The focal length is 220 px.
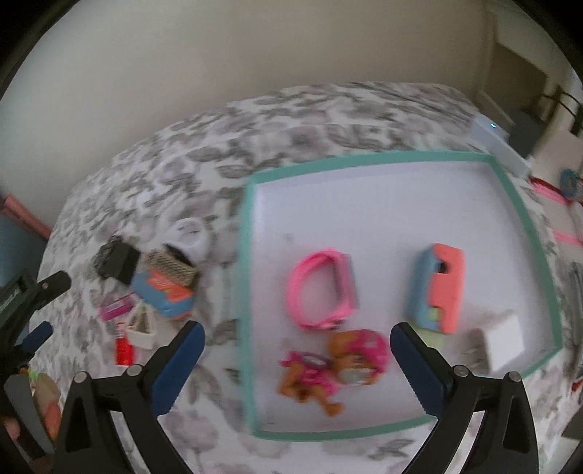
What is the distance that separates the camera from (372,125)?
25.5 cm

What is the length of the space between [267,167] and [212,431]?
29.1 centimetres

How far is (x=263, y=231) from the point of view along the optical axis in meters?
0.22

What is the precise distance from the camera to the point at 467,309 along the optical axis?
5.72 inches

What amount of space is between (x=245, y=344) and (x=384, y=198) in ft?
0.59

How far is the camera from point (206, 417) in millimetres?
155

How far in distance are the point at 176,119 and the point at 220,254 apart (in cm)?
44.3

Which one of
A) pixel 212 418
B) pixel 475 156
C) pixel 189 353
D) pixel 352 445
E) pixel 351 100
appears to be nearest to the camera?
pixel 189 353

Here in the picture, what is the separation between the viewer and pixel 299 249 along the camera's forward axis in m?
0.20

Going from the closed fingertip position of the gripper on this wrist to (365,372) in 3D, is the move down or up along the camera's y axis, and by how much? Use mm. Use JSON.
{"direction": "down", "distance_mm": 34}

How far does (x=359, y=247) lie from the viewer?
7.44 inches

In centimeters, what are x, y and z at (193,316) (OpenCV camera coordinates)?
(-10.0, 5.8, 19.9)

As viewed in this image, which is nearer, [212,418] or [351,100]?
[212,418]

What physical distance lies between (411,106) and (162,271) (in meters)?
0.42

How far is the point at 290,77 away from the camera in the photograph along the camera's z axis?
13.95 inches

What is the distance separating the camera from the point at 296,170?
0.690ft

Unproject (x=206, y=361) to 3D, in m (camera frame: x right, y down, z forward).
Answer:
(-0.081, 0.095, 0.178)

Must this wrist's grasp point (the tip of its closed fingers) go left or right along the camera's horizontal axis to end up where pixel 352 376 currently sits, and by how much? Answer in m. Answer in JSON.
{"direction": "right", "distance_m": 0.034}

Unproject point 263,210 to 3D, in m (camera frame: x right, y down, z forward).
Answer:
(-0.032, -0.047, 0.226)

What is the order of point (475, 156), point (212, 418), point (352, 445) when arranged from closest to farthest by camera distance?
point (352, 445)
point (212, 418)
point (475, 156)

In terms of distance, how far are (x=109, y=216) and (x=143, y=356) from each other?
0.29 m

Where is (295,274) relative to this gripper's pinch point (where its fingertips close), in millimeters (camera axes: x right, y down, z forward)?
(-1, -23, 47)

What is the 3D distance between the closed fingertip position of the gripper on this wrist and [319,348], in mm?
50

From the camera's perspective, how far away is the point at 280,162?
10.06 inches

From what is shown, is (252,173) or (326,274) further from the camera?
(252,173)

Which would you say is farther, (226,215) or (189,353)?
(226,215)

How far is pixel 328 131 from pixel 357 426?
1.025 ft
